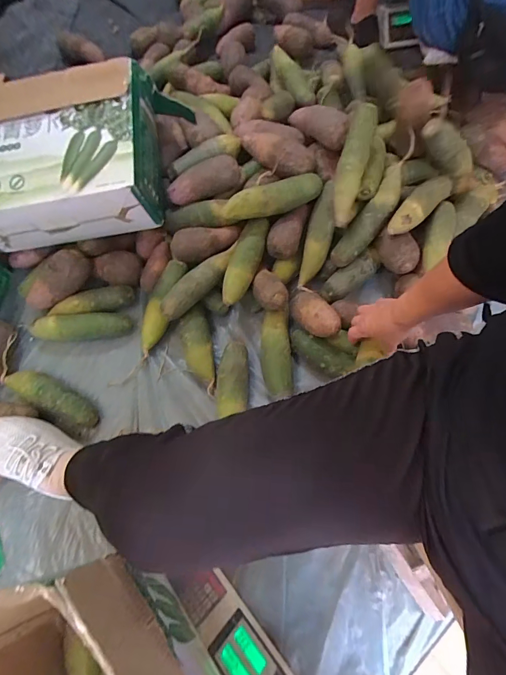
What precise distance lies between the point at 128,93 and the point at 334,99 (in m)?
0.500

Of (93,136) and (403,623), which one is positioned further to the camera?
(93,136)

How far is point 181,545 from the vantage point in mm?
285

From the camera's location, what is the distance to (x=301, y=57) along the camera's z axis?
1.214 metres

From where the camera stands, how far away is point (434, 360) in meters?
0.389

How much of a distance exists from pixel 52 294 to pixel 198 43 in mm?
906

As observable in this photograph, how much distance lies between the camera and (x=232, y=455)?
0.302m

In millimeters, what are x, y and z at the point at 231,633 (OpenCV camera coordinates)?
(-30, 428, 520)

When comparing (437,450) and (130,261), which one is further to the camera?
(130,261)

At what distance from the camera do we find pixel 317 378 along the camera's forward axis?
2.350 feet

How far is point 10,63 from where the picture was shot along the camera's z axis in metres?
1.221

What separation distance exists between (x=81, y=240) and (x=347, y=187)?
21.46 inches

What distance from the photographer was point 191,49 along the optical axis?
1.096 meters

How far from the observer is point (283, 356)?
68.8 centimetres

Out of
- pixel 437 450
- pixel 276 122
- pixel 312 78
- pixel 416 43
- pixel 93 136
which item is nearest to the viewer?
pixel 437 450

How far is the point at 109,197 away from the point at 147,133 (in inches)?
6.63

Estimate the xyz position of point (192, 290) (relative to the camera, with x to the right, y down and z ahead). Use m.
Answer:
(-0.116, -0.090, 0.694)

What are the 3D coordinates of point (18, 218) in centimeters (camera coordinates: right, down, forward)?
(-42.1, -21.3, 64.4)

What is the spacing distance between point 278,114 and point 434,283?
57.9 centimetres

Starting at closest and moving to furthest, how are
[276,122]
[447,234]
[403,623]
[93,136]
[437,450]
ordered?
[437,450]
[403,623]
[93,136]
[447,234]
[276,122]

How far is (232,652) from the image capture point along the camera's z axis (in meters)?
0.500

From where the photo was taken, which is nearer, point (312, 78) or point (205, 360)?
point (205, 360)

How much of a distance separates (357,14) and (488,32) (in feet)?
1.649
